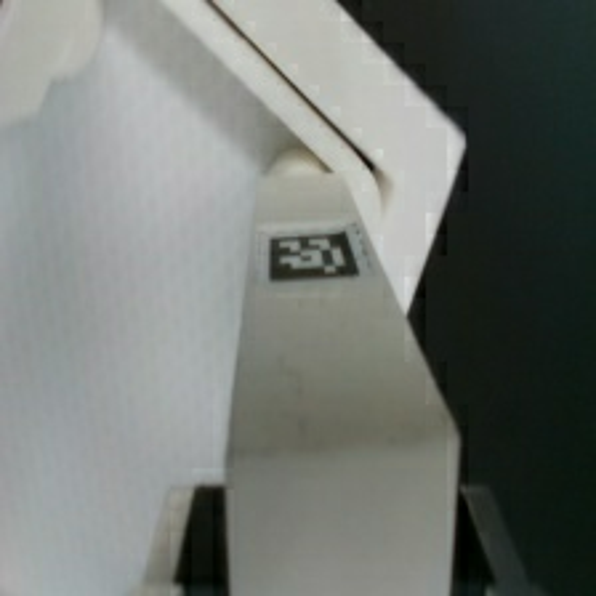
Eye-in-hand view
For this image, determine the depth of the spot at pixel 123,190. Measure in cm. 17.4 cm
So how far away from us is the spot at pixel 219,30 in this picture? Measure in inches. 5.6 in
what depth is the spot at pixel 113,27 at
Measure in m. 0.162 m
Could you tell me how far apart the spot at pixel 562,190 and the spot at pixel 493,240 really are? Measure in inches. 1.3 in
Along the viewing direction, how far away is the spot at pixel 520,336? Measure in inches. 8.1 in
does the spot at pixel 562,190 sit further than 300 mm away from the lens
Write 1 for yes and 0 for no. 0
